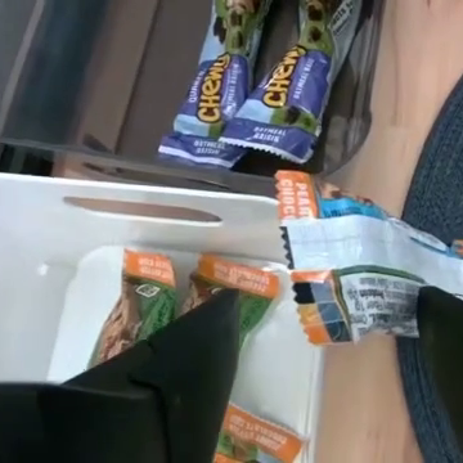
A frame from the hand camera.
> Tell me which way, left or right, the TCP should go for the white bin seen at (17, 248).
Left
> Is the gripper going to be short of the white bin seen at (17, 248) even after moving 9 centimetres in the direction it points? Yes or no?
No
